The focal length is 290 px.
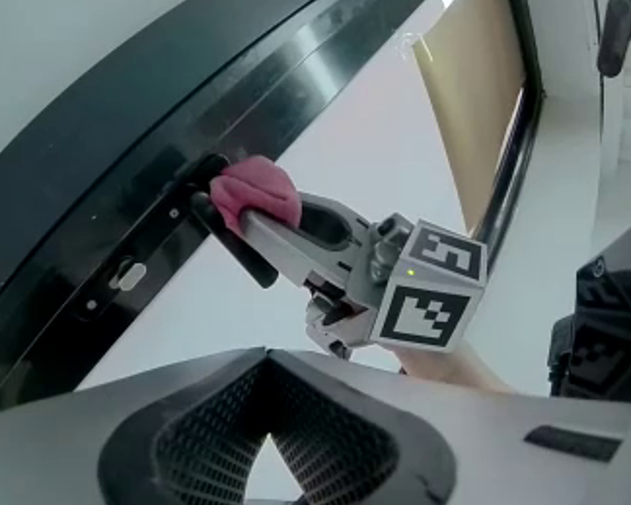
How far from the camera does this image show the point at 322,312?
0.28m

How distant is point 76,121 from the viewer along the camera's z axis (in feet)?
0.52

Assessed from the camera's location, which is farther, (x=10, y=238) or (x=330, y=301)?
(x=330, y=301)

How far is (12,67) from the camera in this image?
137mm

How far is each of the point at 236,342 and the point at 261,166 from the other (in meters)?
0.23

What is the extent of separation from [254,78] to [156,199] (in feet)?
0.48

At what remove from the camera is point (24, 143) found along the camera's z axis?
13.9 cm

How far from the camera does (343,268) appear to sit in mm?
246

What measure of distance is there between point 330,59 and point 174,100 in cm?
21.0

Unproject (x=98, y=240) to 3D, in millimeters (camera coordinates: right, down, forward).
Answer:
(-174, -2, 202)

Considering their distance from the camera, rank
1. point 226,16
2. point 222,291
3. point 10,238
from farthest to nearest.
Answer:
point 222,291 > point 226,16 > point 10,238

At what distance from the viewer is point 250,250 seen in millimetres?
267

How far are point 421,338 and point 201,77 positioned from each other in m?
0.28

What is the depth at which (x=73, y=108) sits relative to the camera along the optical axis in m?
0.15

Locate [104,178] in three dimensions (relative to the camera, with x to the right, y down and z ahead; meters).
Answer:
(-0.160, -0.050, 0.184)

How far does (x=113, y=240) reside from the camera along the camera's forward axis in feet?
0.70

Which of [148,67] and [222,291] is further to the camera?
[222,291]
